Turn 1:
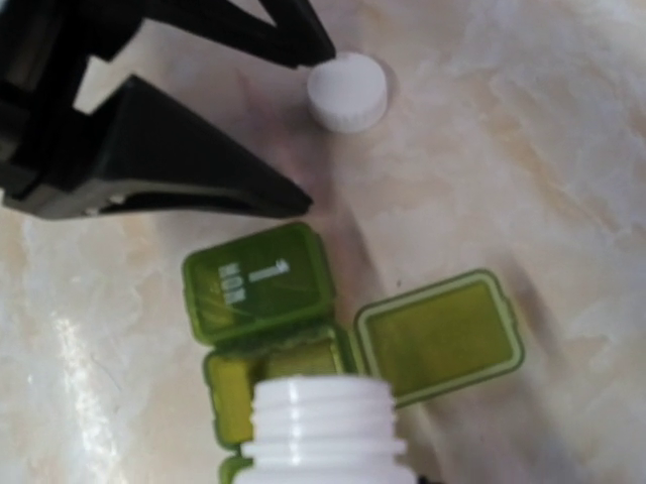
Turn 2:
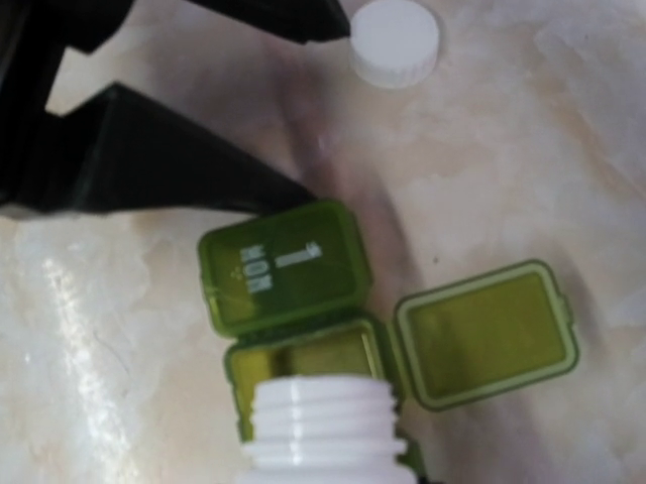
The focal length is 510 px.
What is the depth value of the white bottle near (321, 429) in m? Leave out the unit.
0.082

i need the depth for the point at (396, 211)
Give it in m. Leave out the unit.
0.153

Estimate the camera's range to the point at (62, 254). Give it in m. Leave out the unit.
0.159

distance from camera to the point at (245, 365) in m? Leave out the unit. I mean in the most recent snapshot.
0.123

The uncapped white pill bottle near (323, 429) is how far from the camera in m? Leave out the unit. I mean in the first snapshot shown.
0.083

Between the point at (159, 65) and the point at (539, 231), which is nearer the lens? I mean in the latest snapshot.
point at (539, 231)

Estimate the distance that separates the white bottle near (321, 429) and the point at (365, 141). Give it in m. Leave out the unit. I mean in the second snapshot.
0.101

